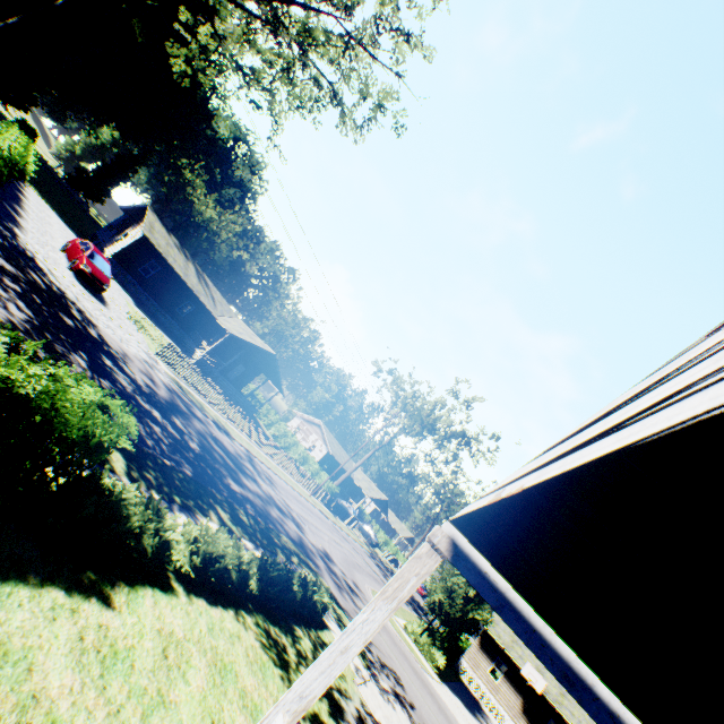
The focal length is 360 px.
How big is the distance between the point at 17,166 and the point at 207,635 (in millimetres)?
20288

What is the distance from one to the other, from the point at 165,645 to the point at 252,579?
12.3 ft

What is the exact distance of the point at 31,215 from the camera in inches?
848

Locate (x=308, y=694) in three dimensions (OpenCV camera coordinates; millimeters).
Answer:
(-525, 3246, 3539)

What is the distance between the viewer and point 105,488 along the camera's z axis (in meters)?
6.22

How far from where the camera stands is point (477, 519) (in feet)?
9.27

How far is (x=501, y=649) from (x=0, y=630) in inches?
1576

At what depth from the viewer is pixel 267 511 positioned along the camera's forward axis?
17.4 m

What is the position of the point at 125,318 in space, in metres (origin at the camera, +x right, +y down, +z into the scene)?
(-14.85, -2.73, 22.69)

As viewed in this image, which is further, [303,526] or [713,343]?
[303,526]

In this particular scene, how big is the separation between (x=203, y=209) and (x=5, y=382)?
7537 cm

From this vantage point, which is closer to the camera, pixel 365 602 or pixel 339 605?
pixel 339 605

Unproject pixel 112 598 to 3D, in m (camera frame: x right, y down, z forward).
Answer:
(-3.89, 3.69, 5.64)

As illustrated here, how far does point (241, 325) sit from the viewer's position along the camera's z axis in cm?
4284

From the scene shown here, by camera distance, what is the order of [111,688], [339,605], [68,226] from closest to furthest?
1. [111,688]
2. [339,605]
3. [68,226]

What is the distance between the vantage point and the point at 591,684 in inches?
136

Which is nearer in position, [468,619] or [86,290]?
[86,290]

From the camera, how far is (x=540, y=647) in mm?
3617

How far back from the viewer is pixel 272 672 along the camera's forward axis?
25.7 feet

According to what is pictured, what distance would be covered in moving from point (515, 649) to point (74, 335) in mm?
40816

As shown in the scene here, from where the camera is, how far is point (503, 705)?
99.2 ft

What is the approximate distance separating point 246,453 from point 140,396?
11.0 meters

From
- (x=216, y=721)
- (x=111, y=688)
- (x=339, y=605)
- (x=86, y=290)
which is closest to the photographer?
(x=111, y=688)
